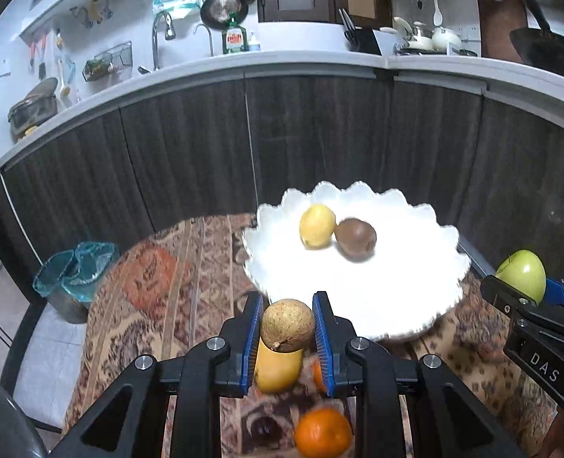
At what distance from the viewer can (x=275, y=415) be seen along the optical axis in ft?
0.56

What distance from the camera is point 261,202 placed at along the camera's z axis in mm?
805

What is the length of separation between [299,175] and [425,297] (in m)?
0.59

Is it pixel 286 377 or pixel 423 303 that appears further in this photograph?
pixel 423 303

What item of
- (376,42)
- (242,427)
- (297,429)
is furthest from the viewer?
(376,42)

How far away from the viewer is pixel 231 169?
72.7 cm

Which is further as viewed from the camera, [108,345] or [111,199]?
[111,199]

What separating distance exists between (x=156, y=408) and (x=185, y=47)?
1.31 metres

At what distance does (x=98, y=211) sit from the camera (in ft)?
2.39

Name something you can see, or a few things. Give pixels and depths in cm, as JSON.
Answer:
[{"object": "yellowish mango", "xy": [277, 369], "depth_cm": 18.6}, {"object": "white scalloped bowl", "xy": [428, 222], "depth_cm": 31.3}, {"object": "yellow lemon", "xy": [316, 226], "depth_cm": 33.3}, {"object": "patterned cloth", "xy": [152, 284], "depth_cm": 31.2}, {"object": "fuzzy brown kiwi", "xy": [355, 237], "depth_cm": 30.8}]

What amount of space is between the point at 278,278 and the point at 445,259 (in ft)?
0.72

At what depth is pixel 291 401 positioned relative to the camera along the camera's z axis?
18.4 cm

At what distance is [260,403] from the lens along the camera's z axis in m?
0.18

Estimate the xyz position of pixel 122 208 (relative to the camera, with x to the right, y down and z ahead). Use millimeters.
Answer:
(-581, -79, 739)

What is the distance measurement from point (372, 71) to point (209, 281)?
0.72 meters

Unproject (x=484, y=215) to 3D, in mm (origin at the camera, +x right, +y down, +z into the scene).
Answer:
(403, -31, 358)

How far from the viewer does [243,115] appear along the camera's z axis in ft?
2.09

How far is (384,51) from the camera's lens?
91.2 centimetres
